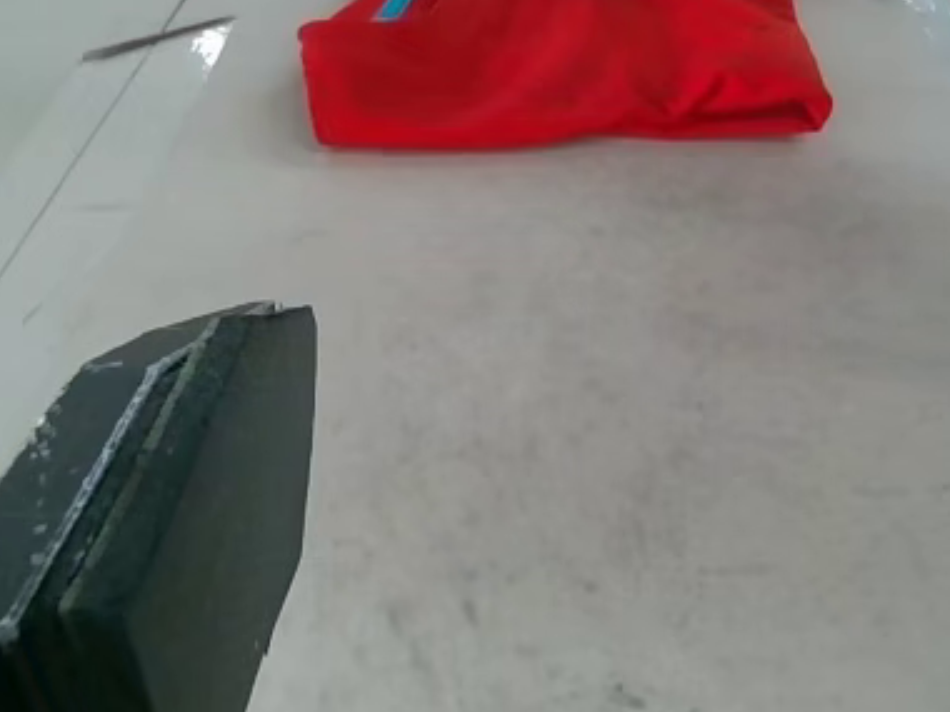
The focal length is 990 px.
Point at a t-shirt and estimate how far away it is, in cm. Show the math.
Location: (568, 16)
Edge pixels: (323, 18), (793, 5)
Apparent size = √((793 − 323)² + (18 − 5)²) = 470 px
Physical size ≈ 19.8 cm
Depth = focal length × physical size / apparent size = 990 × 19.8 / 470 = 41.7 cm
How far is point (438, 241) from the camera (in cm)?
30.5
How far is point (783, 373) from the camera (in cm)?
27.1
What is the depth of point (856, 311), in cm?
29.3
